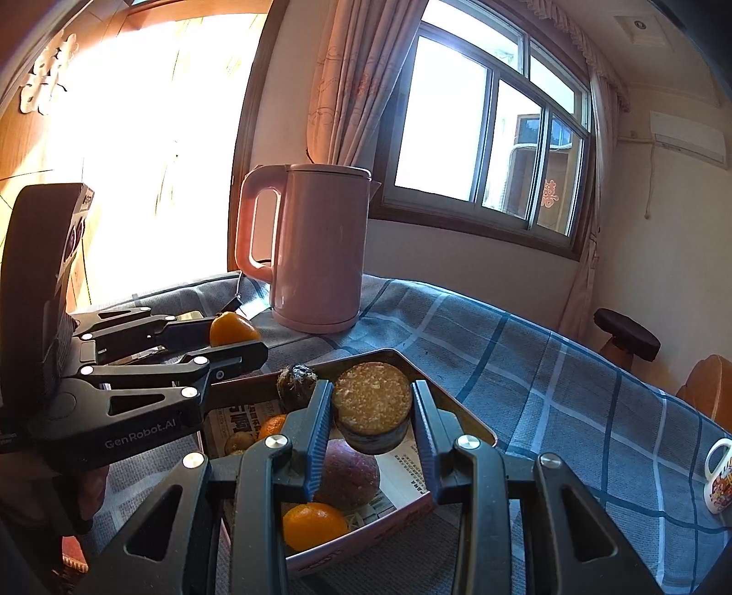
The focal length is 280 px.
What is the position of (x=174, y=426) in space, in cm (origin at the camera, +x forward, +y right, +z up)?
(8.2, -7.4, -4.3)

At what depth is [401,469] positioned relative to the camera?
0.662 ft

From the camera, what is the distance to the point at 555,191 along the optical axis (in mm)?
1574

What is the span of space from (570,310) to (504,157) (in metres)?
1.347

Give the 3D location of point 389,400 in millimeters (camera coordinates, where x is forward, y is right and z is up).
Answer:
(109, 8, -34)

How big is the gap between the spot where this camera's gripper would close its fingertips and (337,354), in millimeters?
213

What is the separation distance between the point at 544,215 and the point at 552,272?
41.8 cm

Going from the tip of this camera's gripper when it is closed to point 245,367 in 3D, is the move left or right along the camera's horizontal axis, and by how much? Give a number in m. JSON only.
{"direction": "left", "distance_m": 0.071}

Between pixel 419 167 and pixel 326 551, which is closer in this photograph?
pixel 326 551

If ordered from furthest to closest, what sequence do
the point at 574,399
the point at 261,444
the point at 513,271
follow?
1. the point at 513,271
2. the point at 574,399
3. the point at 261,444

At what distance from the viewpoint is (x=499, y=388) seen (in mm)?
307

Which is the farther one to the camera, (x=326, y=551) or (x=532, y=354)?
(x=532, y=354)

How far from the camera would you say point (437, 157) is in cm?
117.6

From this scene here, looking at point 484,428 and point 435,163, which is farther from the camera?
point 435,163

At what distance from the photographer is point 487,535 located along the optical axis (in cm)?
4.1

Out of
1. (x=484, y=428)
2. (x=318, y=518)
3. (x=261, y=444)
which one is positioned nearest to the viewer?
(x=261, y=444)

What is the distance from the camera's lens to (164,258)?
2.924 ft

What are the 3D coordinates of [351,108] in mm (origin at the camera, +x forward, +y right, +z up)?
(786, -61, 719)

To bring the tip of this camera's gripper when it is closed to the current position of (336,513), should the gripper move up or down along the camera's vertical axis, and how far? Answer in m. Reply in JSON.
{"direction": "down", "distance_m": 0.081}

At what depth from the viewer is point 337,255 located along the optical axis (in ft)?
1.191

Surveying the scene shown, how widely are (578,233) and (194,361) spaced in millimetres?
2422

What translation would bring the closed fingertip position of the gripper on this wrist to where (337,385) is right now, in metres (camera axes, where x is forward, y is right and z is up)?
(-0.015, -0.014, 0.007)

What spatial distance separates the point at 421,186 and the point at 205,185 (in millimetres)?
947

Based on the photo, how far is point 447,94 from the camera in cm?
102.6

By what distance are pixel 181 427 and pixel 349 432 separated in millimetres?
68

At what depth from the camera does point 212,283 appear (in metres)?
0.407

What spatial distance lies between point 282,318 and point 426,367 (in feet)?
0.692
